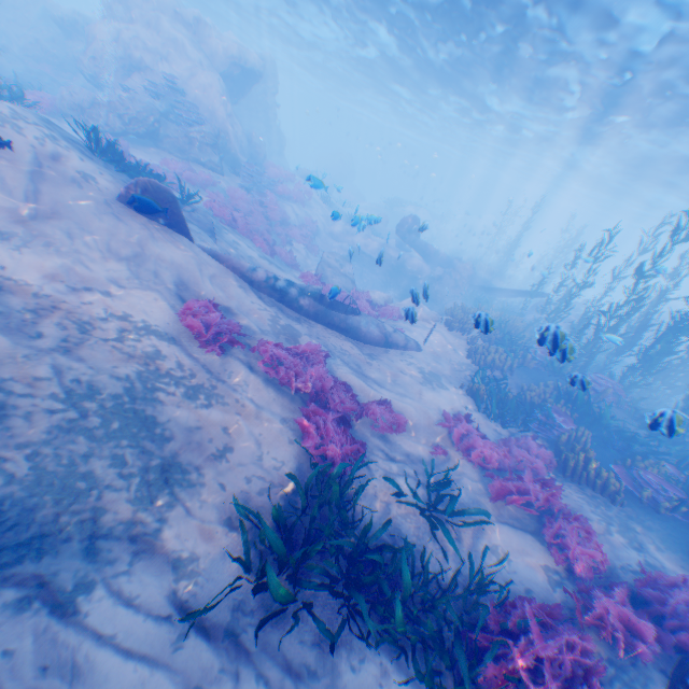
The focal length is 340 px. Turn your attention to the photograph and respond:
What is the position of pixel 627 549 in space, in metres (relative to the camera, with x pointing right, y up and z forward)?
(5.67, -4.12, 6.92)

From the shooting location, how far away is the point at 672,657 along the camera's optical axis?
5.20 m

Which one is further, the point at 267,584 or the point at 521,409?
the point at 521,409

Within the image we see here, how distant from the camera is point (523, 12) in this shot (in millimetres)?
14328

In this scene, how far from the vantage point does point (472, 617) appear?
17.3 feet

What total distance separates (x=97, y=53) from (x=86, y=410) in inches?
935

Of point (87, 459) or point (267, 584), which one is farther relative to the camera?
point (87, 459)

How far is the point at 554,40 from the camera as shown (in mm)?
15297

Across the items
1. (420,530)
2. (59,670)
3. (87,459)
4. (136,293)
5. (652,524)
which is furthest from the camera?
(652,524)

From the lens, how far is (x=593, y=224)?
7450 centimetres

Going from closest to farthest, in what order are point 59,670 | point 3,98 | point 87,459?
point 59,670 → point 87,459 → point 3,98

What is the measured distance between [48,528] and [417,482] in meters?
5.84

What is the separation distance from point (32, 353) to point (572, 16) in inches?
800

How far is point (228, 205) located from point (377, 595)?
1713cm

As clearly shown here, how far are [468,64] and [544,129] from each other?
10.2m

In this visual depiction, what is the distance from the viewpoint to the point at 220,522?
5.02 metres

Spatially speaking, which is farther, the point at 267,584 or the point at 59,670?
the point at 267,584

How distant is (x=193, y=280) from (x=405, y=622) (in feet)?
26.4

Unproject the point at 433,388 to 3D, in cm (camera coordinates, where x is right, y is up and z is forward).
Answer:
(291, -143, 1130)

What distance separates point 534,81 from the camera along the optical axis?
2006cm

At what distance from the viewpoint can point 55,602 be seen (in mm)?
3584

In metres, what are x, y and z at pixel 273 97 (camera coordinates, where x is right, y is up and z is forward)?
(-6.36, 22.29, 31.08)

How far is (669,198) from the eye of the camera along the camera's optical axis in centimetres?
3145
